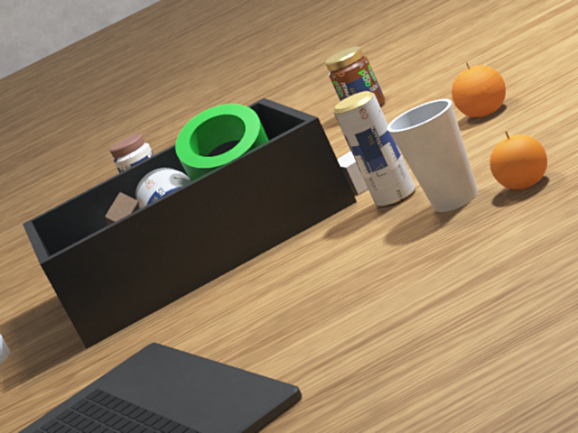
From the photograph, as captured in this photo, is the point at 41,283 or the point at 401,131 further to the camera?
the point at 41,283

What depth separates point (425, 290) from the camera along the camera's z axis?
1.27 meters

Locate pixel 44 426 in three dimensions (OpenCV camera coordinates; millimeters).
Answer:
(-255, 219, 1346)

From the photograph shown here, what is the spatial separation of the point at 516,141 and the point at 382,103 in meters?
0.62

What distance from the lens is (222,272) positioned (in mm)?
1584

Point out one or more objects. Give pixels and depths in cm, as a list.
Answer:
- jar (352, 74): 196.1 cm

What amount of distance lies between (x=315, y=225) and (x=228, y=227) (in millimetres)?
110

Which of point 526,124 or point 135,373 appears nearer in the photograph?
point 135,373

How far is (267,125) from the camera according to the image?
1824 millimetres

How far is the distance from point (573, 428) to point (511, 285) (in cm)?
28.1

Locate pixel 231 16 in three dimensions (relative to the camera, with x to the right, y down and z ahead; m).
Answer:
(-0.162, -0.564, 3.634)

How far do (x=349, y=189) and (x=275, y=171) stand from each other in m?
0.10

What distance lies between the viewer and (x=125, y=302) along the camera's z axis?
1.56 meters

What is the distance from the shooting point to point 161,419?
4.045 ft

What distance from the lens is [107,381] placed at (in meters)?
1.39

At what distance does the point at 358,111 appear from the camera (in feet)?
4.93

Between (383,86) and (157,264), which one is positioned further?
(383,86)

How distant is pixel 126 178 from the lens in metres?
1.78
